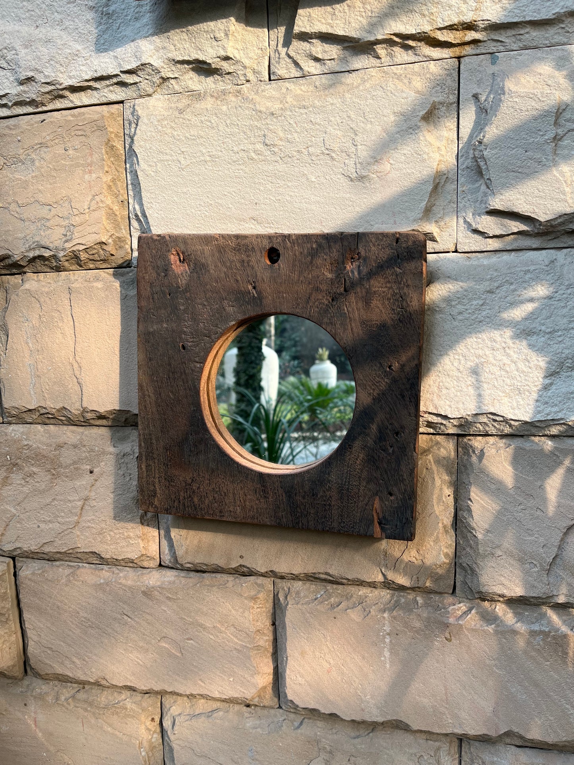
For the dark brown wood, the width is 32.5cm.
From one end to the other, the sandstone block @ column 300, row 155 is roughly 35.3cm.
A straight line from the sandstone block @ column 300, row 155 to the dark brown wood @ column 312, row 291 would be 15.0cm long.
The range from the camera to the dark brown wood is 96.2cm.
